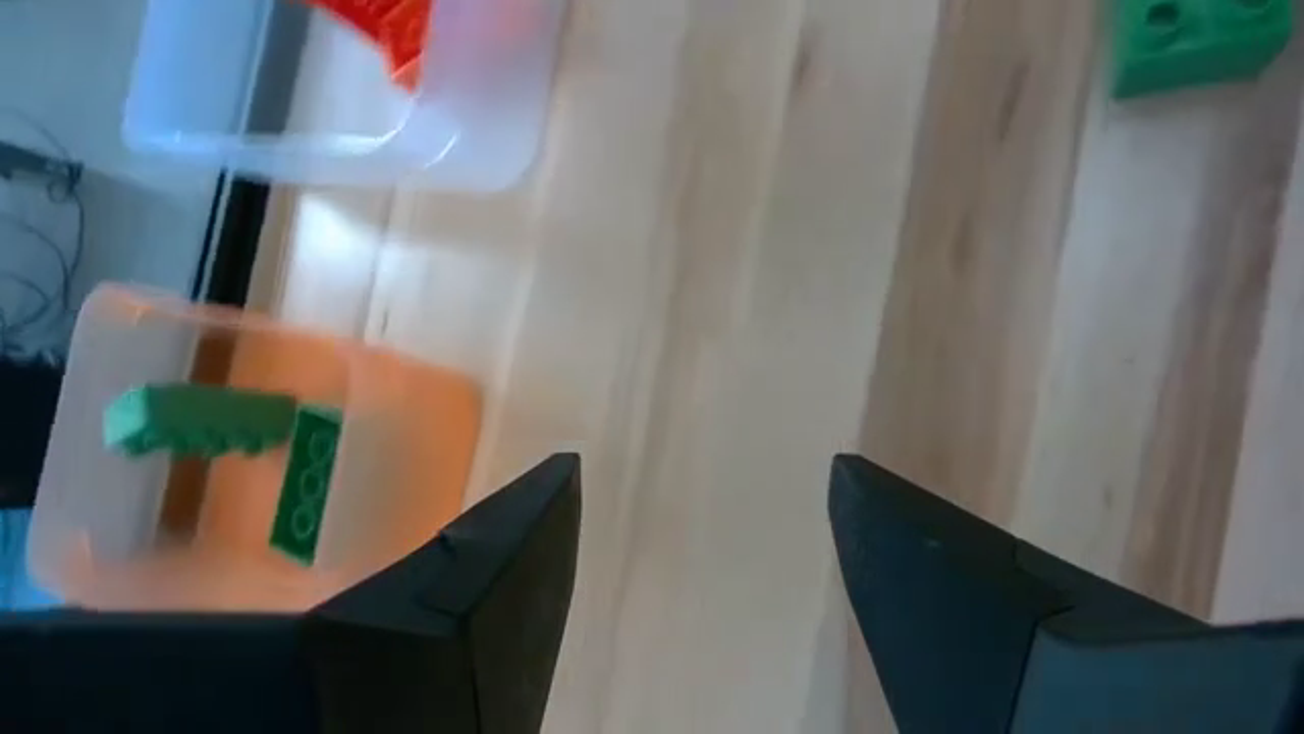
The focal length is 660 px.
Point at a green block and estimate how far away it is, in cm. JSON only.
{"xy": [300, 508], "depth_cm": 26.8}
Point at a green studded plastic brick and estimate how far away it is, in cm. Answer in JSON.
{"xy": [206, 421], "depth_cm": 27.2}
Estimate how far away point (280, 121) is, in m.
0.336
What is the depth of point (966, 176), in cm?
18.9
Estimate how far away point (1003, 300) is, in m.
0.181
